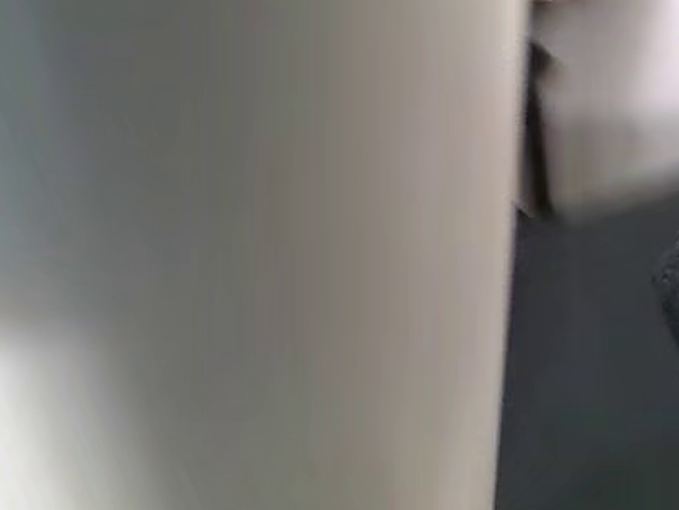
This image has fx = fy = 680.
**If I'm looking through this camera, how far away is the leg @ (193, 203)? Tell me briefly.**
Measured from the camera, the leg @ (193, 203) is 4.8 cm away.

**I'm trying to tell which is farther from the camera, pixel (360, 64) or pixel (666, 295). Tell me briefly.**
As for pixel (360, 64) and pixel (666, 295), the farther away is pixel (666, 295).

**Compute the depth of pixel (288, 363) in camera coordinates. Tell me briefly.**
Pixel (288, 363) has a depth from the camera of 5.6 cm.

